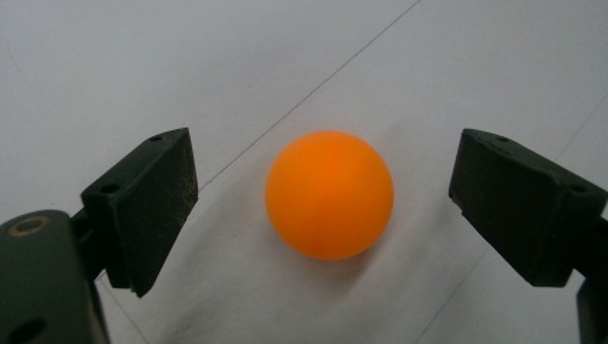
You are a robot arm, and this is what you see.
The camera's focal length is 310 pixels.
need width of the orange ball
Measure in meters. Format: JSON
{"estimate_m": 0.038}

